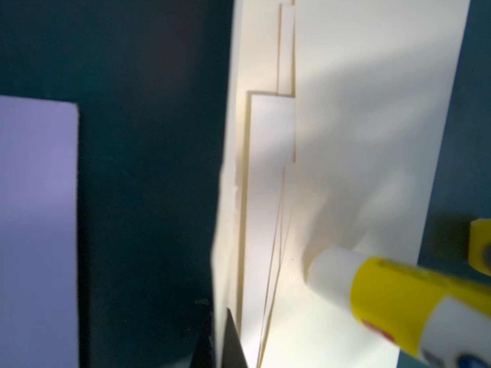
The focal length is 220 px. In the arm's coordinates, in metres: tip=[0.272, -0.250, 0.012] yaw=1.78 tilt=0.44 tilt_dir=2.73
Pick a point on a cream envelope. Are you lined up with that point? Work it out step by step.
Cream envelope: pixel (351, 108)
Going straight down, the gripper lands at: (218, 308)
Error right in the image ≈ 0.062 m
Error up in the image ≈ 0.080 m
Image right, in the arm's axes = (cos(yaw), sin(yaw)) = (cos(1.78), sin(1.78)) = (-0.208, 0.978)
Image up, in the arm's axes = (-sin(yaw), cos(yaw)) = (-0.978, -0.208)
Move = error right × image right + error up × image up = 0.062 × (-0.208, 0.978) + 0.080 × (-0.978, -0.208) = (-0.091, 0.044) m
Goal = tip + move = (0.272, -0.250) + (-0.091, 0.044) = (0.181, -0.206) m
Distance to move = √((-0.091)² + 0.044²) = 0.101 m
Lined up (within 0.02 m)? 0.101 ≥ 0.02, so no
